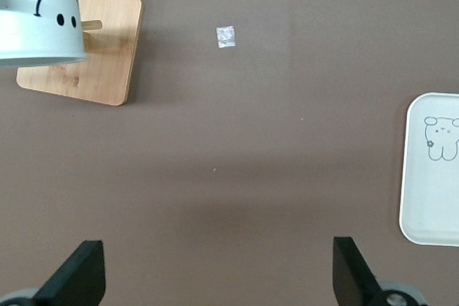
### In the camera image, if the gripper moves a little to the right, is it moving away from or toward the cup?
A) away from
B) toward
A)

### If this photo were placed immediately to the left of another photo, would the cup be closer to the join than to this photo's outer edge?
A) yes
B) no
B)

